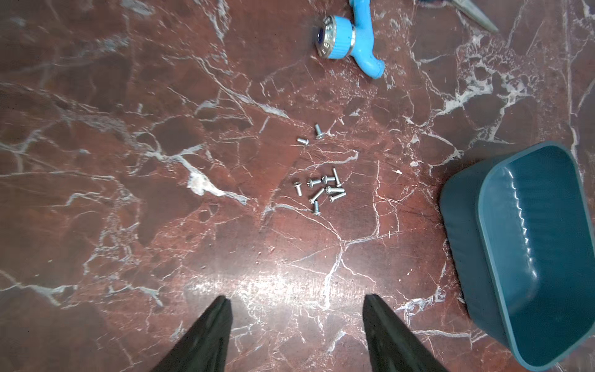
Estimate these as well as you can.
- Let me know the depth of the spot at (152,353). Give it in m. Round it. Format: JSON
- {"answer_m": 0.22}
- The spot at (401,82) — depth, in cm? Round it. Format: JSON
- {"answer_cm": 28}
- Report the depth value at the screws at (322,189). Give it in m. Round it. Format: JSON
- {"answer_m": 0.25}
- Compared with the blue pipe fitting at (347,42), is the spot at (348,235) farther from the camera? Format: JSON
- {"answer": true}
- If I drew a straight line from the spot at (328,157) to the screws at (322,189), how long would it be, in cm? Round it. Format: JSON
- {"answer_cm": 4}
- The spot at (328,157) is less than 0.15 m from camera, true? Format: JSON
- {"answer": false}
